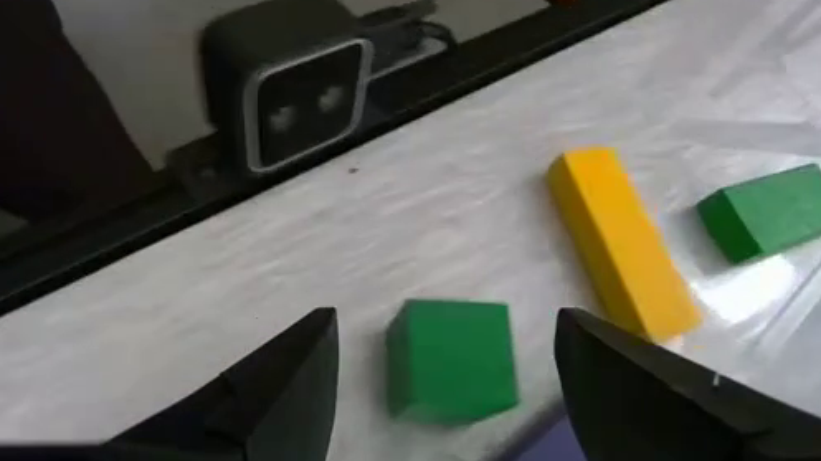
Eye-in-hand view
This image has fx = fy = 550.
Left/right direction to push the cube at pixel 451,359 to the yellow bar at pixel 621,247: right.
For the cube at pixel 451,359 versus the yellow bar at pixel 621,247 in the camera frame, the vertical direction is down.
